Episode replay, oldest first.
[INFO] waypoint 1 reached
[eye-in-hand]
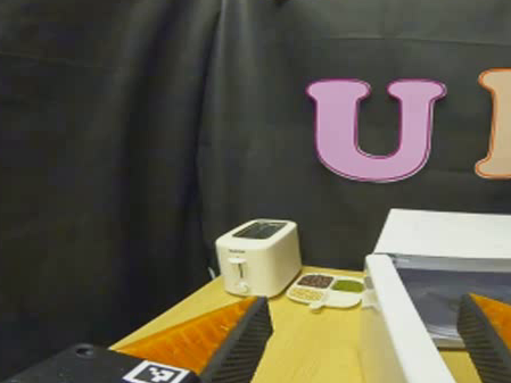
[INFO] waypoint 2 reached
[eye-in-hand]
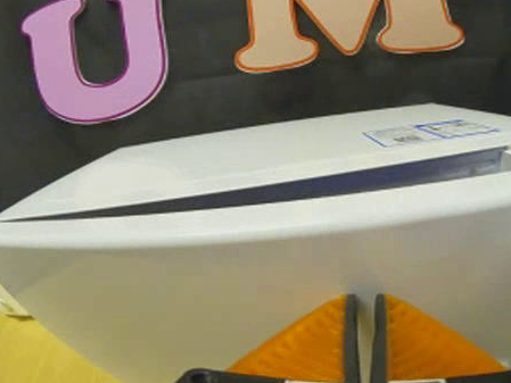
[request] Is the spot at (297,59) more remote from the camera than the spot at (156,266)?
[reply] Yes
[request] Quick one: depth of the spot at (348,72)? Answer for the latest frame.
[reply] 495 mm
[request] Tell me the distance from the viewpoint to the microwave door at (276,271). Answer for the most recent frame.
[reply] 141 mm
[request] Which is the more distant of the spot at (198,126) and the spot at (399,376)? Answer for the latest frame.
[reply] The spot at (198,126)
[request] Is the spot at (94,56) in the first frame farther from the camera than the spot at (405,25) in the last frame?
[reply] Yes
